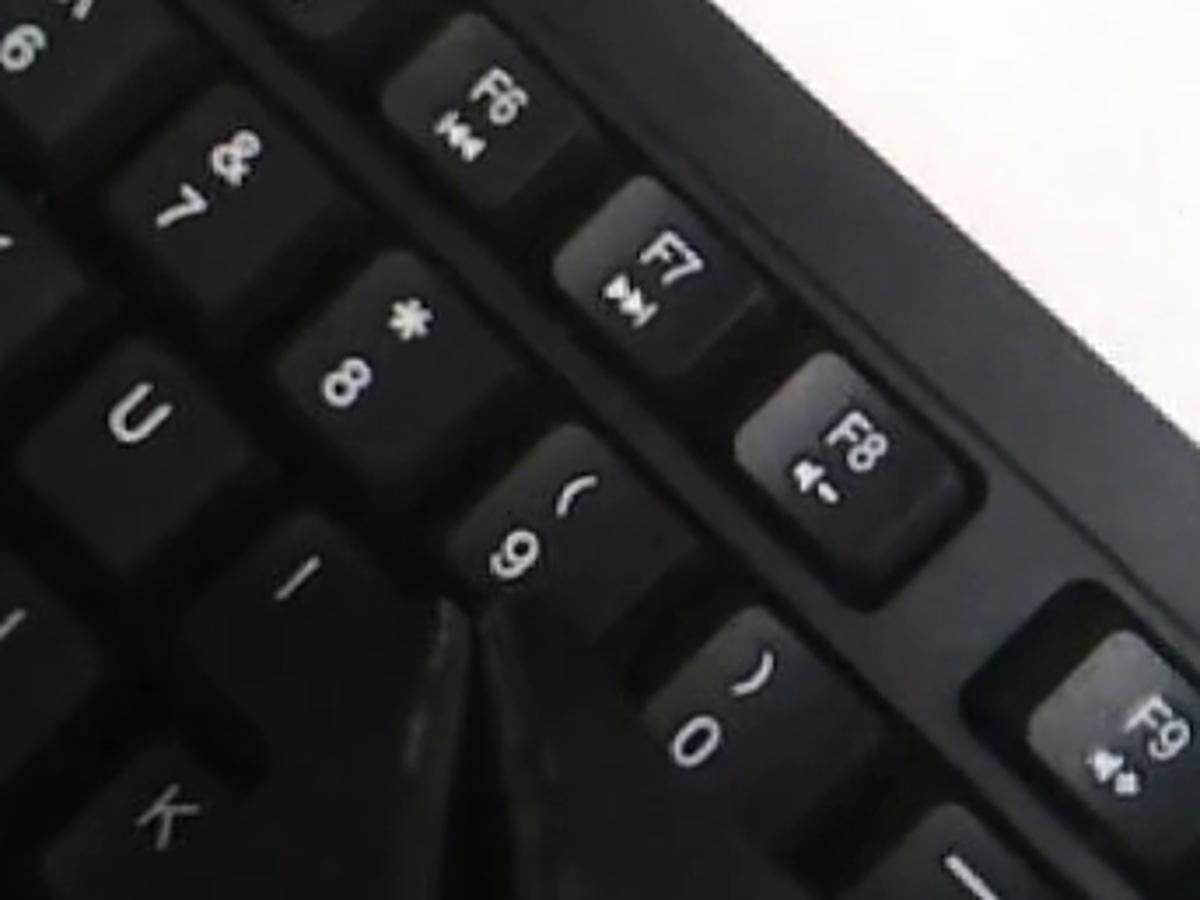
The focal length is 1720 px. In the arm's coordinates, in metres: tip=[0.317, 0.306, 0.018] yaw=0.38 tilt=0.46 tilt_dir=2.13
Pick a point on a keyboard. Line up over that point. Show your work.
Keyboard: at (26, 190)
Spot straight below the gripper: (476, 797)
Error right in the image ≈ -0.037 m
Error up in the image ≈ 0.046 m
Image right, in the arm's axes = (cos(yaw), sin(yaw)) = (cos(0.38), sin(0.38)) = (0.929, 0.371)
Image up, in the arm's axes = (-sin(yaw), cos(yaw)) = (-0.371, 0.929)
Move = error right · image right + error up · image up = -0.037 · (0.929, 0.371) + 0.046 · (-0.371, 0.929) = (-0.051, 0.029) m
Target = tip + move = (0.317, 0.306) + (-0.051, 0.029) = (0.266, 0.335) m
Distance to move = √((-0.051)² + 0.029²) = 0.059 m
Already lined up (within 0.02 m)? 0.059 ≥ 0.02, so no
